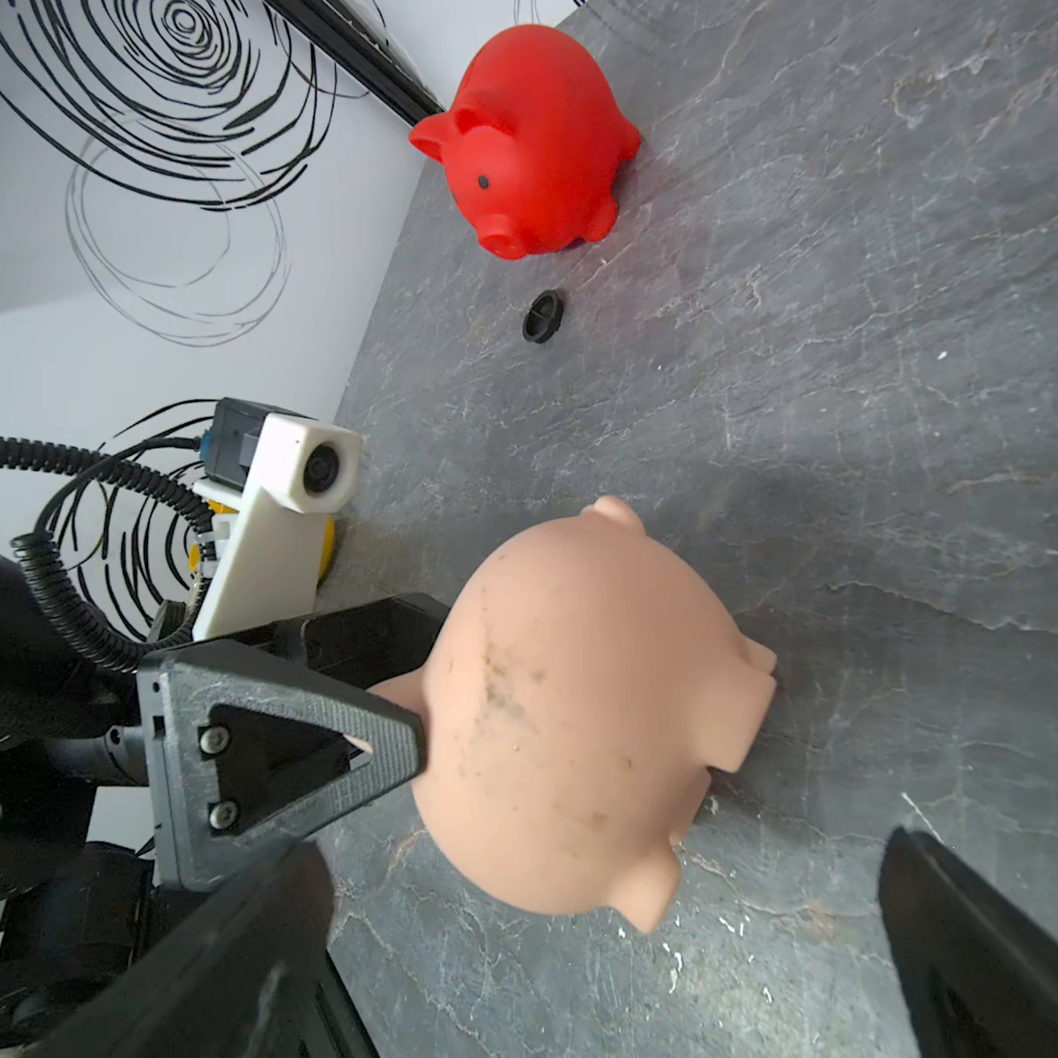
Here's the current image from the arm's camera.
Query: Please work out how wide the peach-tan piggy bank is.
Result: 9.9 cm.
